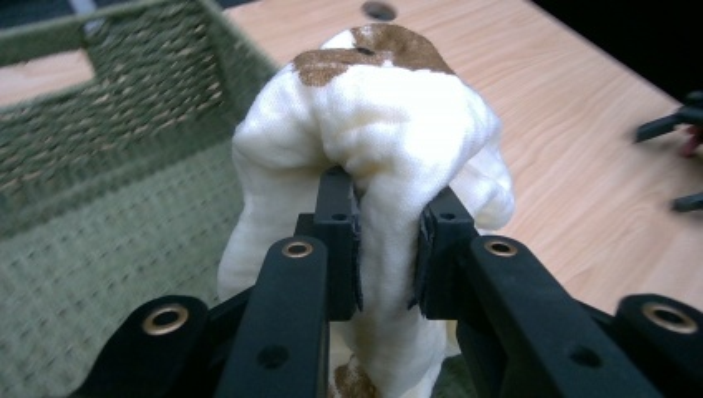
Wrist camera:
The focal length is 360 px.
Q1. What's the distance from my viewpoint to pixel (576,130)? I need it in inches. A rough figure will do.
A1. 17 in

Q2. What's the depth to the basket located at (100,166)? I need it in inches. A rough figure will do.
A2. 12 in

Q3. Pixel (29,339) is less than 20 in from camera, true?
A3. yes

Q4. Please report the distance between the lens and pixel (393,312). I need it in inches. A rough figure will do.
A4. 4 in

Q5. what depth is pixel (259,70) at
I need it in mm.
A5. 236 mm

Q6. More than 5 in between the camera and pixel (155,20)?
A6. yes

